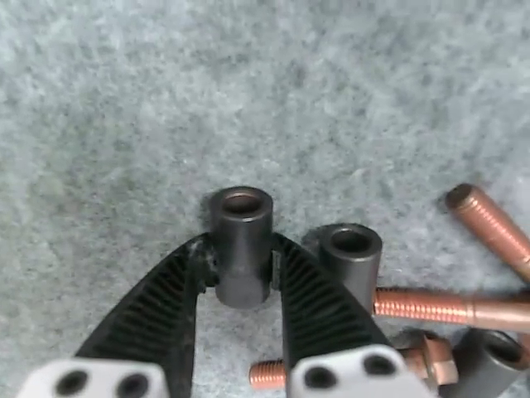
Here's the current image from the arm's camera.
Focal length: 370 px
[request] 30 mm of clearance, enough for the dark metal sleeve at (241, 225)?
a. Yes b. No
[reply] a
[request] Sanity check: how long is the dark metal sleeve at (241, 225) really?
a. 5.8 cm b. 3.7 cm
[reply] b
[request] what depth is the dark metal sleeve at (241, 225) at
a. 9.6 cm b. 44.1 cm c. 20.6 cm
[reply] a
